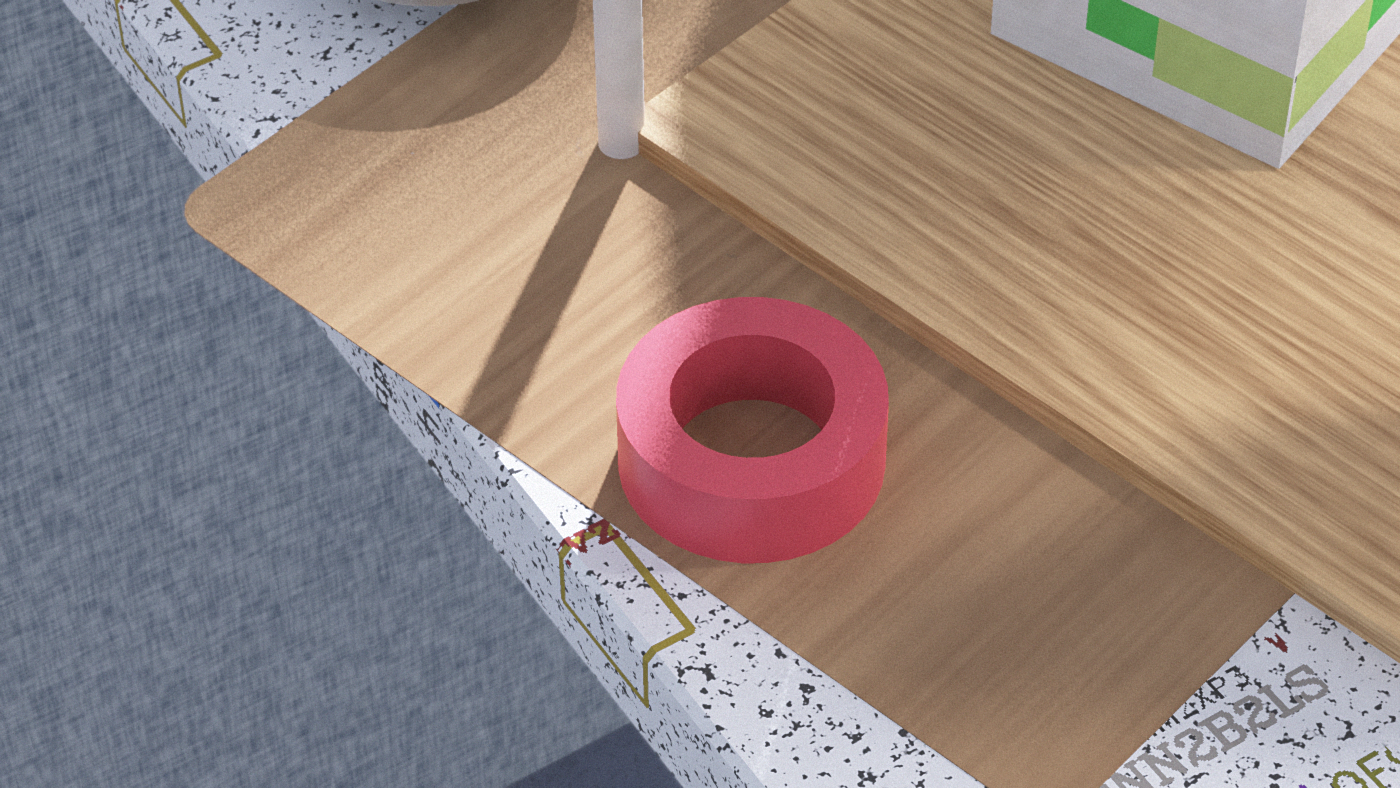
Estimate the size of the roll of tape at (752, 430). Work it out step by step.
Physical size ≈ 5.1 cm
Edge pixels: (617, 430), (886, 430)
Size in the image = 886 - 617 = 269 px
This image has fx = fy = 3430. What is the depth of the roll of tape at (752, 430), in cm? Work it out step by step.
Depth = focal length × physical size / size in the image = 3430 × 5.1 / 269 = 65.0 cm
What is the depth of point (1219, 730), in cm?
63.0
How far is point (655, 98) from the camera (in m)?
0.735
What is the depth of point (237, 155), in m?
0.738
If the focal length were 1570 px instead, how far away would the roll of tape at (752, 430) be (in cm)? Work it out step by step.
Depth = focal length × physical size / size in the image = 1570 × 5.1 / 269 = 29.8 cm
